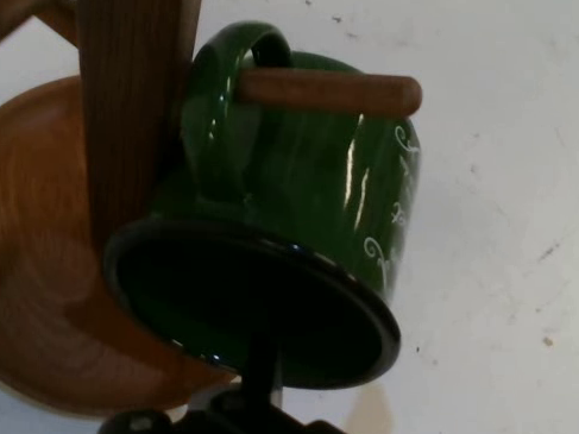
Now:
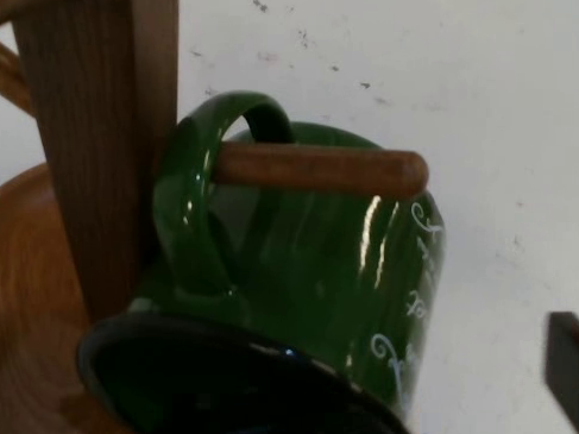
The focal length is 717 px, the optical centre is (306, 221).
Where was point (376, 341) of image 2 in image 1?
[368, 243]
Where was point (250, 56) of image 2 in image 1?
out of view
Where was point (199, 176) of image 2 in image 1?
[222, 97]
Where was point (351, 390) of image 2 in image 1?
[347, 279]
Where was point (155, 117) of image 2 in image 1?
[184, 43]
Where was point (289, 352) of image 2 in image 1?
[296, 247]
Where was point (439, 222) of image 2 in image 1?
[417, 144]
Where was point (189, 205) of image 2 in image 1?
[213, 122]
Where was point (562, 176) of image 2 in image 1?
[516, 110]
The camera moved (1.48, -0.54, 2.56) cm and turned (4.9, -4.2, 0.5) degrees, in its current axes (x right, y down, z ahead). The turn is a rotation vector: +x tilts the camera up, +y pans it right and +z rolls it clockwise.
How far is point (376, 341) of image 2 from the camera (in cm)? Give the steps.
In image 1: (368, 243)
Lens distortion: small
Corrected for the turn = (368, 243) rotated by (-4.9, 4.2, -0.5) degrees = (422, 304)
Parallax in x = 422 - 376 = 46 px
Pixels from centre = 422 - 306 = 116 px
Depth = (focal length × move right - pixels from centre × move ahead) / parallax = (717 × 1.48 - 116 × 2.56) / 46 = (1061.16 - 296.96) / 46 = 764.2 / 46 = 16.6 cm
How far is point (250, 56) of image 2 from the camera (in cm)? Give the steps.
In image 1: out of view, so can't triangulate
Depth by eye ≈ 36.9 cm
